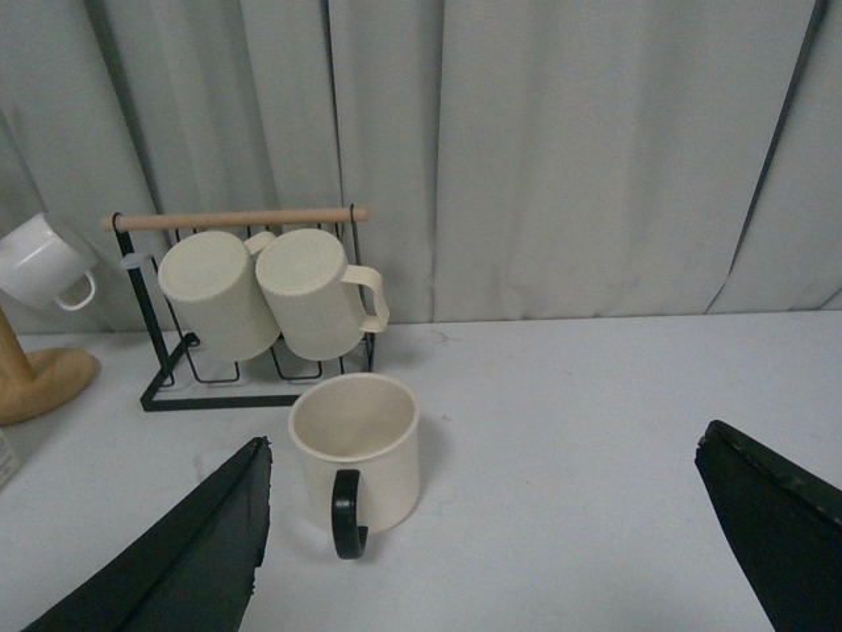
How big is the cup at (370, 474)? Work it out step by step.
Actual span ≈ 12.0 cm
Edges: (341, 375), (386, 528)
Span in pixels = sqrt((386 - 341)^2 + (528 - 375)^2) = 159 px
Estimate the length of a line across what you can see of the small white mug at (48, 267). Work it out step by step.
Actual span ≈ 8.1 cm
Edges: (48, 220), (48, 303)
Span in pixels = 303 - 220 = 83 px
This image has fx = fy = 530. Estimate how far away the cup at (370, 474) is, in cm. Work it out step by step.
Distance from the camera = focal length * actual span / span in pixels = 530 * 12.0 / 159 = 40.0 cm
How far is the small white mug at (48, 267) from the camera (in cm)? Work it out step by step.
Distance from the camera = focal length * actual span / span in pixels = 530 * 8.1 / 83 = 51.7 cm
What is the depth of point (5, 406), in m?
0.52
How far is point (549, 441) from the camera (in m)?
0.47
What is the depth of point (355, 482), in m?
0.33
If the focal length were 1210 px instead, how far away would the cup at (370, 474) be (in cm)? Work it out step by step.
Distance from the camera = focal length * actual span / span in pixels = 1210 * 12.0 / 159 = 91.3 cm
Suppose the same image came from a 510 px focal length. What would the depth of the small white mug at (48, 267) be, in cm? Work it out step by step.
Distance from the camera = focal length * actual span / span in pixels = 510 * 8.1 / 83 = 49.8 cm
